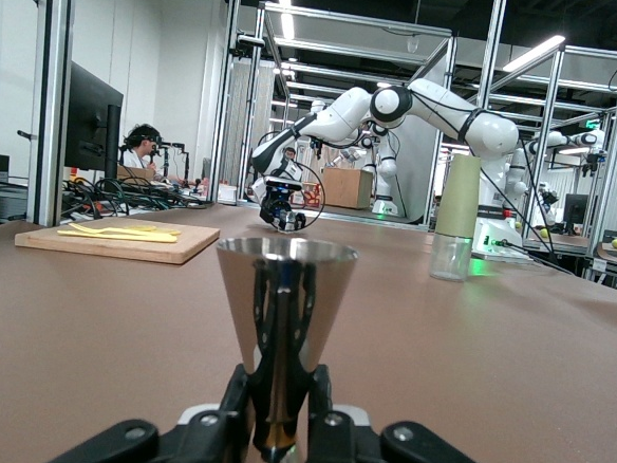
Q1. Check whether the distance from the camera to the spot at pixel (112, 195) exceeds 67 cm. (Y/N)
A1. Y

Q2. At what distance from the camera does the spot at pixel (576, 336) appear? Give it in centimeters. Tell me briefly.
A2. The depth of the spot at pixel (576, 336) is 48.9 cm.

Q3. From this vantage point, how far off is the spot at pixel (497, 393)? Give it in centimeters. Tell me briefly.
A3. Seen from the camera, the spot at pixel (497, 393) lies at a depth of 30.7 cm.

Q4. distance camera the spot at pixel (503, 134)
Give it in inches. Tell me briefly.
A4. The range from the camera to the spot at pixel (503, 134) is 42.0 in.

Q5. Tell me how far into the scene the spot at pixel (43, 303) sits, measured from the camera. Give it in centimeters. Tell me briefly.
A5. In camera coordinates, the spot at pixel (43, 303) has a depth of 36.8 cm.

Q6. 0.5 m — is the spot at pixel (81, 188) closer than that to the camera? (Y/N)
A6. N

